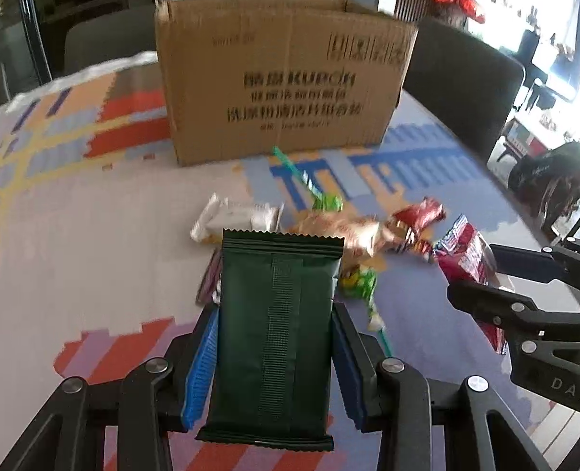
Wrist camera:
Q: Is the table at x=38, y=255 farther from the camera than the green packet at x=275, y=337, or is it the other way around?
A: The table.
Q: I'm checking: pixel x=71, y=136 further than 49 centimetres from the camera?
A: Nope.
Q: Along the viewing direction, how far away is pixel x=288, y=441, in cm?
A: 8.5 centimetres.
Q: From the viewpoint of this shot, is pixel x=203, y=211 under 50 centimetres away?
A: Yep.
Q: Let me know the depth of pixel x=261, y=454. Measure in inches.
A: 5.4 inches.
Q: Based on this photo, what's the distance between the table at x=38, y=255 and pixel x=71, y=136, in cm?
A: 20.2 centimetres.
